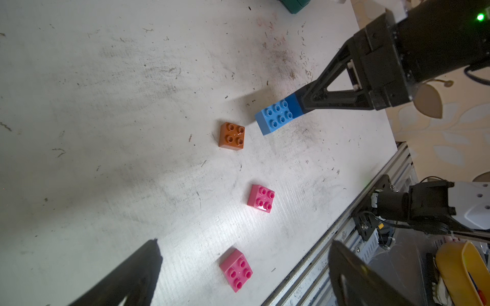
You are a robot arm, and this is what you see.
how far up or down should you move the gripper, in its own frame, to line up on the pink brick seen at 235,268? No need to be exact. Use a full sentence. The TCP, moving up or down in the tool frame to center on the pink brick seen at 235,268, needs to go 5 inches down.
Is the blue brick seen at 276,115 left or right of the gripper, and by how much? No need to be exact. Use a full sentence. The side-to-side move that centers the gripper on the blue brick seen at 276,115 is 2 inches to the right.
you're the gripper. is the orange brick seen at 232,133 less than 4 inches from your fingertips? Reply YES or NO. NO
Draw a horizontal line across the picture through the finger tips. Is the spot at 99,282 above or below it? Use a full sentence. In the picture, the spot at 99,282 is below the finger tips.
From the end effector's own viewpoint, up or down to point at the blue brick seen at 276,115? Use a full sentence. For the fingers to point right at the blue brick seen at 276,115, the wrist-cam view says move up.
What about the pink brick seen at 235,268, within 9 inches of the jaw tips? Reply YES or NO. YES
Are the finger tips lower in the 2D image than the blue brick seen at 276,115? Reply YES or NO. YES.
